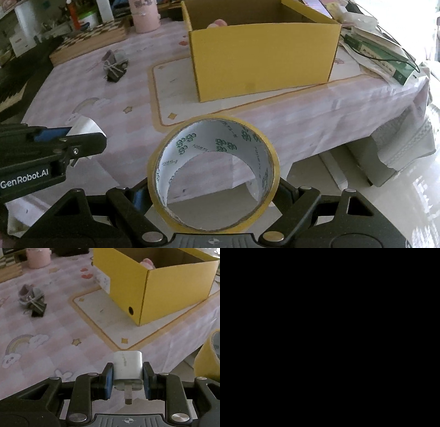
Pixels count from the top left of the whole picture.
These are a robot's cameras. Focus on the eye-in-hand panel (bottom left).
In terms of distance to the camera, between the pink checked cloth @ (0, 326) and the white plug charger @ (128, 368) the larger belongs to the pink checked cloth.
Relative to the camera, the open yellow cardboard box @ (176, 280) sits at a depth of 29.6 cm.
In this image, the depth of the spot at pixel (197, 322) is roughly 35.9 cm.
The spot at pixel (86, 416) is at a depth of 6.5 cm.
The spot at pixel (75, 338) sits 31.1 cm from the camera.
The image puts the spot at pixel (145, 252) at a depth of 47.3 cm.
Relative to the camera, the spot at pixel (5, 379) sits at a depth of 24.4 cm.
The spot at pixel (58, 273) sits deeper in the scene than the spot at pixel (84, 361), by 22.4 cm.
